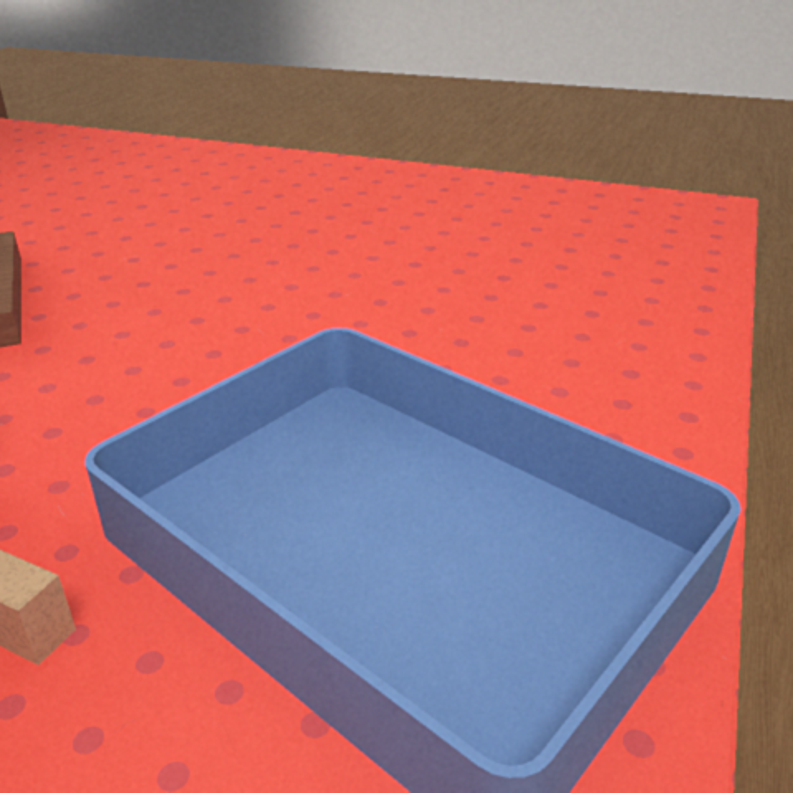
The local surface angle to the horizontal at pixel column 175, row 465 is 89 deg.
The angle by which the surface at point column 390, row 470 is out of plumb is 90 deg.
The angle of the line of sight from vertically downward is 57 deg.
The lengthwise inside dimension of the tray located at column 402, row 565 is 205 mm.
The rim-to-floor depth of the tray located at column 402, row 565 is 34 mm.
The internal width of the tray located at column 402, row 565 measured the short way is 145 mm.
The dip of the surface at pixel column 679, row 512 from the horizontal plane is 90 deg.
